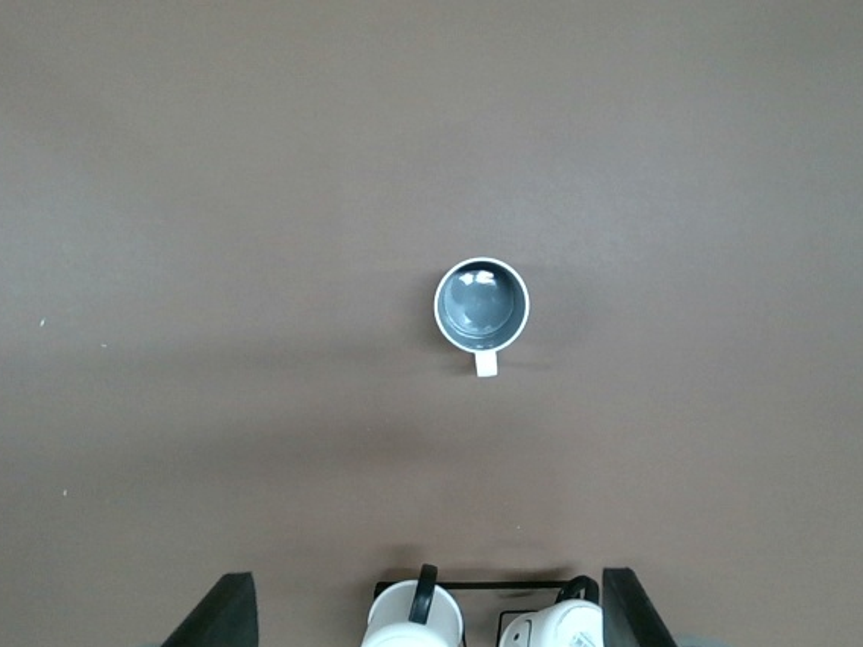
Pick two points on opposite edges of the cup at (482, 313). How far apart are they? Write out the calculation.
Physical span ≈ 9.5 cm
Edge pixels: (438, 287), (518, 335)
Apparent span = √((518 − 438)² + (335 − 287)²) = 93 px
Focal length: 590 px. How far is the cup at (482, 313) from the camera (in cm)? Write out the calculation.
Depth = focal length × physical span ÷ apparent span = 590 × 9.5 ÷ 93 = 60.3 cm
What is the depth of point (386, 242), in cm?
59.9
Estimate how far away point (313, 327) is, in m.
0.61
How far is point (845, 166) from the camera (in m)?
0.58
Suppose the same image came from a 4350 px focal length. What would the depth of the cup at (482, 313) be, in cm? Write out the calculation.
Depth = focal length × physical span ÷ apparent span = 4350 × 9.5 ÷ 93 = 444.4 cm
